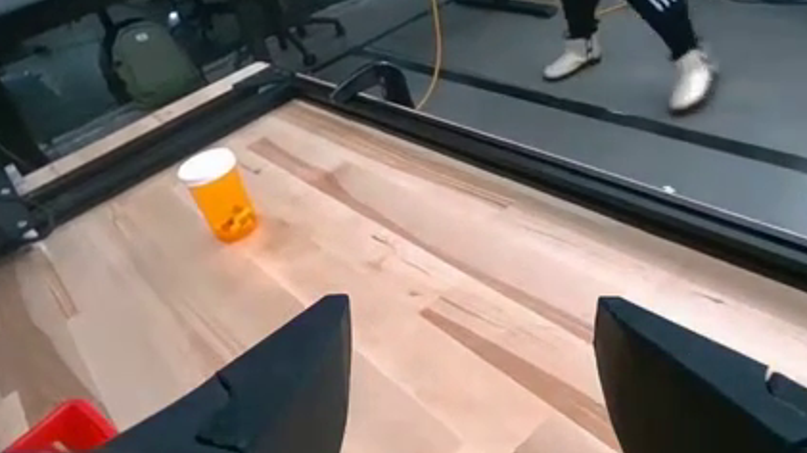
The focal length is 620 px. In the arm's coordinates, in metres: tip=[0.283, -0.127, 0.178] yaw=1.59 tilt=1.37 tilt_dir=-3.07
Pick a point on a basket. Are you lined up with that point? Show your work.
Basket: pixel (73, 430)
Going straight down, the gripper lands: below the image
Error right in the image ≈ -0.234 m
Error up in the image ≈ 0.124 m
Image right, in the arm's axes = (cos(yaw), sin(yaw)) = (cos(1.59), sin(1.59)) = (-0.019, 1.000)
Image up, in the arm's axes = (-sin(yaw), cos(yaw)) = (-1.000, -0.019)
Move = error right × image right + error up × image up = -0.234 × (-0.019, 1.000) + 0.124 × (-1.000, -0.019) = (-0.120, -0.236) m
Goal = tip + move = (0.283, -0.127) + (-0.120, -0.236) = (0.163, -0.363) m
Distance to move = √((-0.120)² + (-0.236)²) = 0.265 m
Lined up (within 0.02 m)? 0.265 ≥ 0.02, so no
